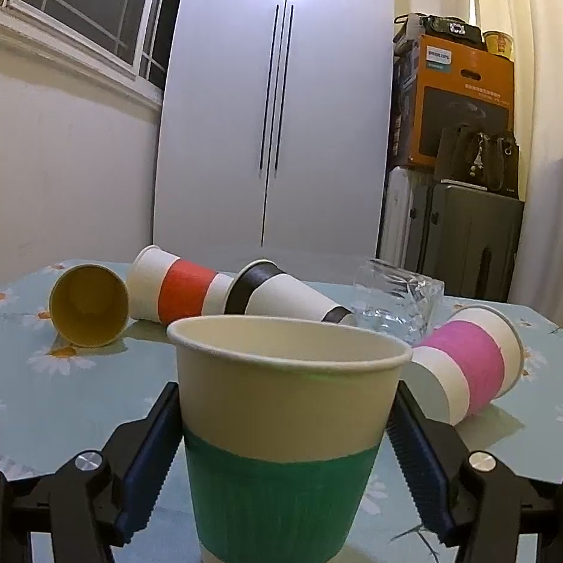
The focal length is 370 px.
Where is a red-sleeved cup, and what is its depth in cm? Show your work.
Location: (168, 288)
Edge pixels: (162, 323), (188, 261)
Size in pixels = √((188 − 162)² + (323 − 261)²) = 67 px
Physical size ≈ 6.2 cm
Distance = focal length × physical size / size in pixels = 370 × 6.2 / 67 = 34.2 cm
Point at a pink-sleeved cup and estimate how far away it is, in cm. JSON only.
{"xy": [472, 359], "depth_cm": 20.1}
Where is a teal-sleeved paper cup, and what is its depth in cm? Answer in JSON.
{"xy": [285, 404], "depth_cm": 8.0}
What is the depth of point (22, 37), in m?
0.530
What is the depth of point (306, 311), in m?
0.270
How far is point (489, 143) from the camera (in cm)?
101.6
